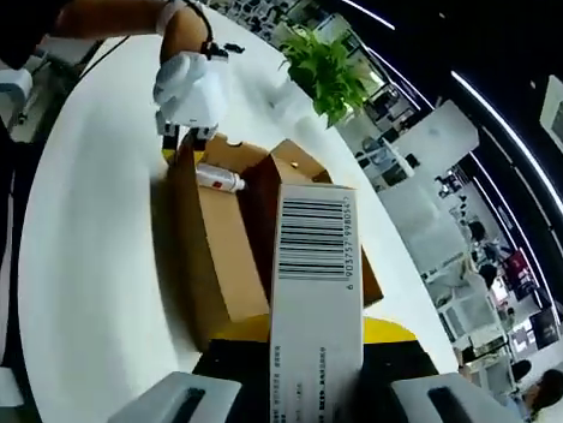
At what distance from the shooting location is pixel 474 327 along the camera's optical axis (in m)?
1.851

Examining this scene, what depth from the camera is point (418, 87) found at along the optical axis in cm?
442.2

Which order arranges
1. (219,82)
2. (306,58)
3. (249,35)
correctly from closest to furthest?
1. (219,82)
2. (306,58)
3. (249,35)

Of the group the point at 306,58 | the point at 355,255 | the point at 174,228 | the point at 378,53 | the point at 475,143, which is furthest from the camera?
the point at 378,53

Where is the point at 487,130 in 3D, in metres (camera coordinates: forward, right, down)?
(3.389, 3.816, -1.498)

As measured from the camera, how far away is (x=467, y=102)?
347.8cm

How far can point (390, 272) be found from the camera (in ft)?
2.425

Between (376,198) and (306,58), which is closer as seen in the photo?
(306,58)

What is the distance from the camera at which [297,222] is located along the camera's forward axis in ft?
0.247

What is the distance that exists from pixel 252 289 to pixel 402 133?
17.646ft

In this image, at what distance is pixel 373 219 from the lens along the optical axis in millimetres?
891

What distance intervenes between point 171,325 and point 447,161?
5377mm

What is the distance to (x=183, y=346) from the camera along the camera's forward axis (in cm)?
24.5

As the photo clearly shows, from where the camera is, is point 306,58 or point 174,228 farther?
point 306,58

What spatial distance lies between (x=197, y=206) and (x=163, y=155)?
0.371 feet

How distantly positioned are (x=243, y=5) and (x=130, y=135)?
5.491 metres

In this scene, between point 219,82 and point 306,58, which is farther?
point 306,58

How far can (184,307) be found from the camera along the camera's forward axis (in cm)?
27.7

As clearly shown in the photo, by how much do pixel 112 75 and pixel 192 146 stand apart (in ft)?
1.003

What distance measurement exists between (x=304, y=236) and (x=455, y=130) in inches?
218.96

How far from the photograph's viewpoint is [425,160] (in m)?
4.495

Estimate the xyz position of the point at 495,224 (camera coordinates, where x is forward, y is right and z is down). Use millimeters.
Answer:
(3695, 4182, 292)

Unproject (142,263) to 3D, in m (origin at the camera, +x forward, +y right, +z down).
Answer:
(0.270, -0.169, 0.064)
